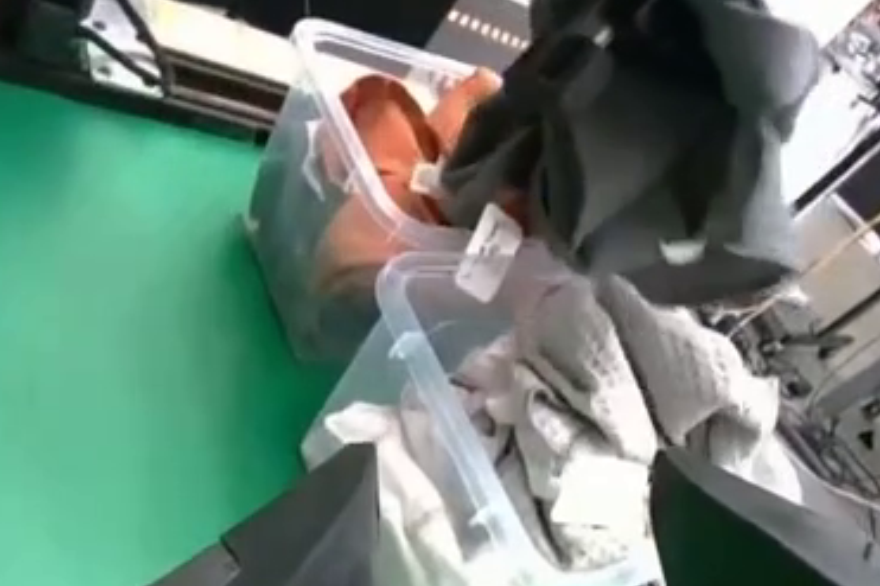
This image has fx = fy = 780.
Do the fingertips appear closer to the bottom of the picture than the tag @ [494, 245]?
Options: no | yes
yes
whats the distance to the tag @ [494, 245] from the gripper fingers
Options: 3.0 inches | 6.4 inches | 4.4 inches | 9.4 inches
9.4 inches
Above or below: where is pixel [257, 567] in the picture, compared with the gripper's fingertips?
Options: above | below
below
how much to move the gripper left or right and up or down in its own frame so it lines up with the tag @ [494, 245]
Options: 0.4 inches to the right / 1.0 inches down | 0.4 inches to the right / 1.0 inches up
0.4 inches to the right / 1.0 inches down
